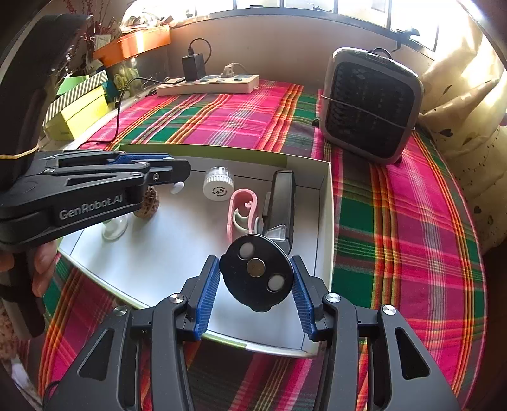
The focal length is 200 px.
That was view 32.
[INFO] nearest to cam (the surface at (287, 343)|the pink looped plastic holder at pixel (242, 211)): surface at (287, 343)
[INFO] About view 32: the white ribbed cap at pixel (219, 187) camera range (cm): 16.0
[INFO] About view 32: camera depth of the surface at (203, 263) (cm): 14.2
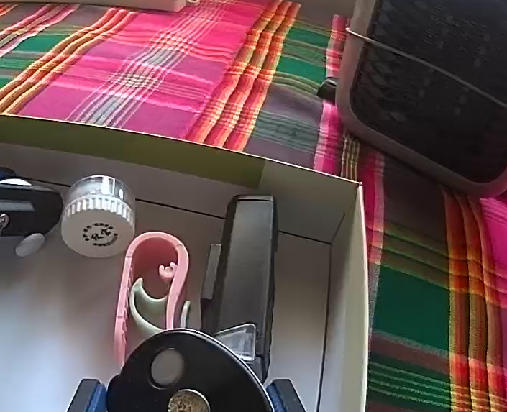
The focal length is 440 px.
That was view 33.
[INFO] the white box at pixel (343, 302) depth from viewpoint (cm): 14.6
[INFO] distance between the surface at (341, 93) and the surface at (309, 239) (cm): 9.9
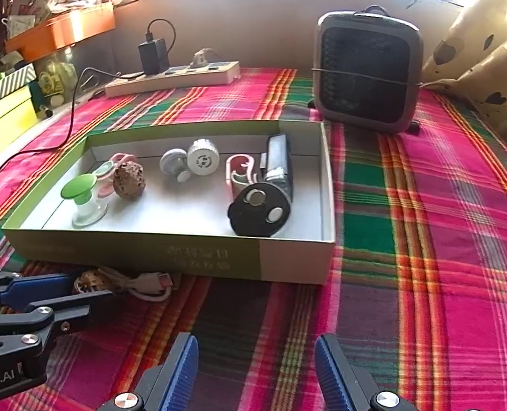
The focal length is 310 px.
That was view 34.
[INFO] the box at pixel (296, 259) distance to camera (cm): 15.8
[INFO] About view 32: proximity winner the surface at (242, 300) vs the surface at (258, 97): surface at (242, 300)
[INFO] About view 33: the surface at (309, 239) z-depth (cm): 18.6
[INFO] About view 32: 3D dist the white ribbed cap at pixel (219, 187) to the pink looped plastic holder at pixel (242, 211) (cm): 2.8
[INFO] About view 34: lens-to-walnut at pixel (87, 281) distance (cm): 15.8
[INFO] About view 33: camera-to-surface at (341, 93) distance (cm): 24.3
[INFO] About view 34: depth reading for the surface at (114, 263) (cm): 18.3
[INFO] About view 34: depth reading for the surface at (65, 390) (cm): 12.3
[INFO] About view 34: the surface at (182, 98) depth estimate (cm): 45.2
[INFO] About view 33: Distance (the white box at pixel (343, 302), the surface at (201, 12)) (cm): 33.1
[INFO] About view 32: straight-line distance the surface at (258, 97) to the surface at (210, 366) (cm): 40.5
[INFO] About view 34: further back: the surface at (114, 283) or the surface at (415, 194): surface at (415, 194)
